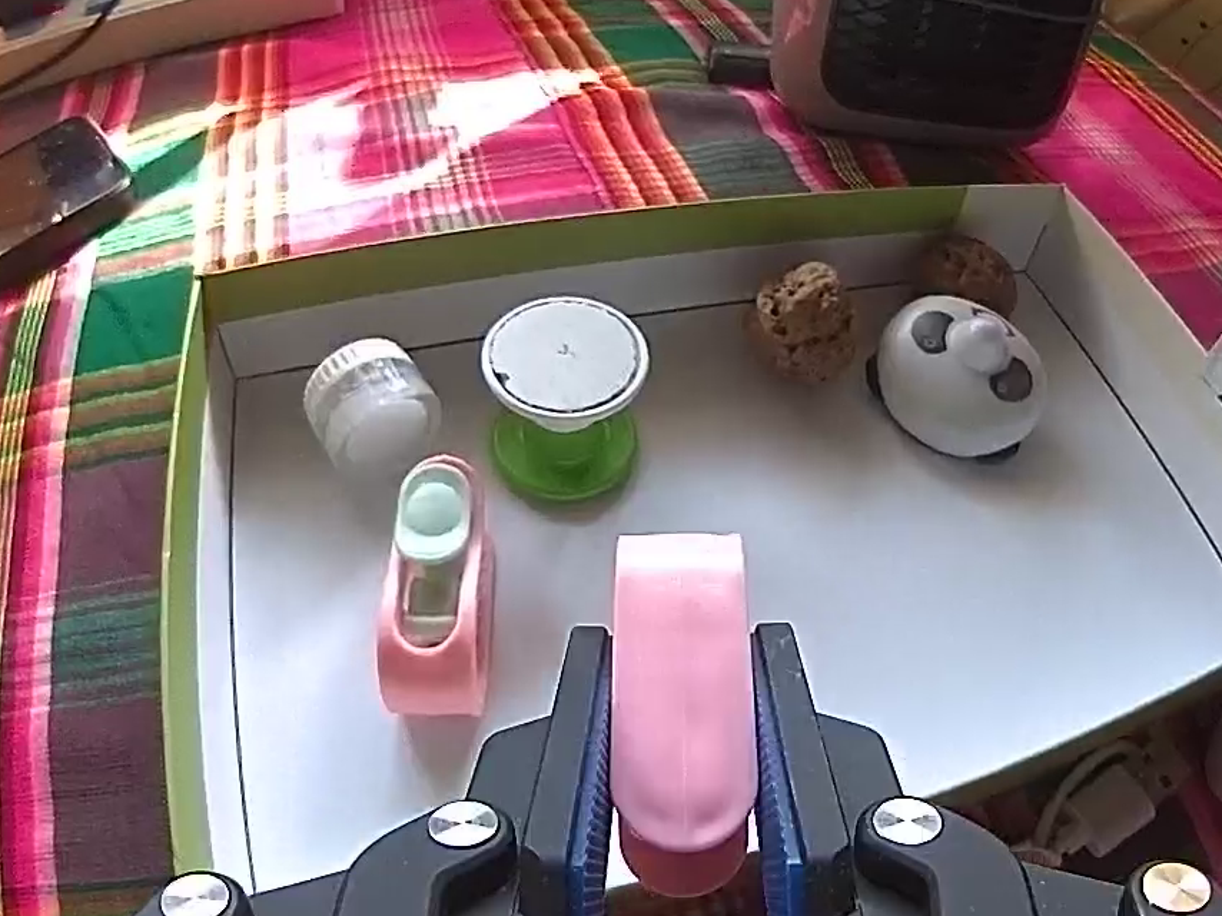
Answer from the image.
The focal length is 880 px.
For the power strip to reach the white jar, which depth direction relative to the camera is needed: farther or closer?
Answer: Closer.
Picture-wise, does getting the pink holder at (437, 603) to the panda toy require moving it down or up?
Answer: Up.
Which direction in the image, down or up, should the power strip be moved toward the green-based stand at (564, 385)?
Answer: Down.
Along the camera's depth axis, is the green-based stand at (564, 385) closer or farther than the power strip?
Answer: Closer.
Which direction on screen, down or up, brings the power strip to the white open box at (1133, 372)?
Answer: Down.
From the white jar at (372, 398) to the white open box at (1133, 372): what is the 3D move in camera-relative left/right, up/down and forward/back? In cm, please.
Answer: 19.1 centimetres right, 0.9 centimetres up and 5.1 centimetres forward.
